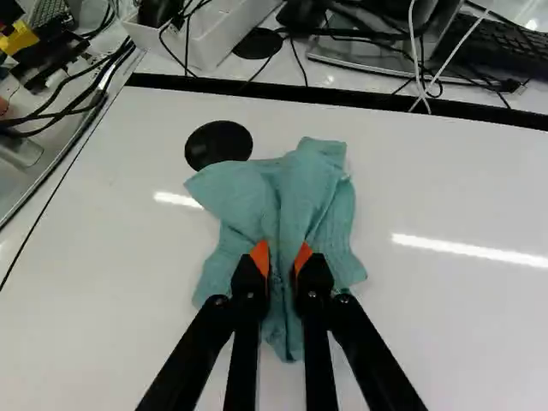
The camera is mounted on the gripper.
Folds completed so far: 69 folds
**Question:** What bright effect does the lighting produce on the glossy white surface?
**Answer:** Streaks of reflected light

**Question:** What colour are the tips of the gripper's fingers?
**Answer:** The tips of the gripper's fingers are orange.

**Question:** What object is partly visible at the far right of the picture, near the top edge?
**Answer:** A black keyboard

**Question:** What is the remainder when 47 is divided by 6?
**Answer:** The remainder is 5.

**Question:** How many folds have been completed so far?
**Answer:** So far, 69 folds have been completed.

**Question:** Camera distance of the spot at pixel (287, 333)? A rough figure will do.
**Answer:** 6 inches

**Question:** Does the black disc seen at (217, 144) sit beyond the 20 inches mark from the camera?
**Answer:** no

